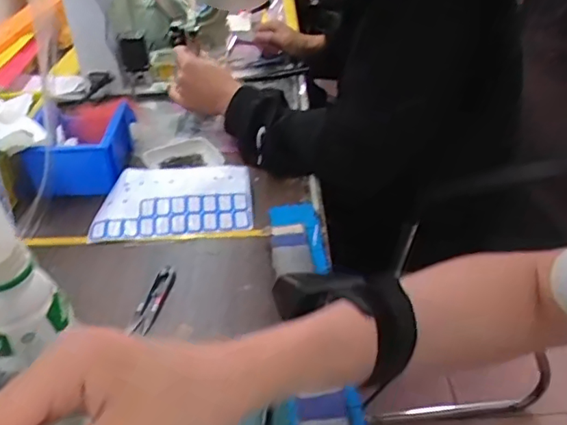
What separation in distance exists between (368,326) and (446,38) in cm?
58.1

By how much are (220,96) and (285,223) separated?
0.254 metres

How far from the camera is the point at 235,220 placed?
676mm

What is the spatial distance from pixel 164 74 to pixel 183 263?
1.495 feet

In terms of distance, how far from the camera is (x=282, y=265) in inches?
23.04

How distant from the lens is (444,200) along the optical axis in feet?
2.684

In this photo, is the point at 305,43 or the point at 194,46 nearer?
the point at 194,46

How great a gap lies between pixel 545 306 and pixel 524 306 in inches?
1.05

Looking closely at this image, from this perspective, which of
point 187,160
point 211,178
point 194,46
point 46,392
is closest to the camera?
point 46,392

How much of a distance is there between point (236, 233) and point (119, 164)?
7.41 inches

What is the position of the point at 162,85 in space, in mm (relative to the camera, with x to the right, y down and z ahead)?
(-202, -213, 920)

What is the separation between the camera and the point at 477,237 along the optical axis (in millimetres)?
876

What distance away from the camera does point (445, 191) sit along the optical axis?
31.84 inches

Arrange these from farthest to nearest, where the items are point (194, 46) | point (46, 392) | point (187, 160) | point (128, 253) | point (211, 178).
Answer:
point (194, 46)
point (187, 160)
point (211, 178)
point (128, 253)
point (46, 392)

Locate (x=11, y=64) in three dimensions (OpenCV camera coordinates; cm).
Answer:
(-41.7, -22.7, 84.5)

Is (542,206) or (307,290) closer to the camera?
(307,290)

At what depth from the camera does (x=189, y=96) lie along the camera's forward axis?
0.826 meters

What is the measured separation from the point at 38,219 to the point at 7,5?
619 millimetres

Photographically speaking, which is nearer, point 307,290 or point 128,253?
point 307,290

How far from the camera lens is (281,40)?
3.343ft

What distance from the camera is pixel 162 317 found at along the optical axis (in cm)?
56.6

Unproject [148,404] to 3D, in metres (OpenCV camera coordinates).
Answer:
(-0.064, 0.091, 0.259)

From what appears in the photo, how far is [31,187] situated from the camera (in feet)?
2.293
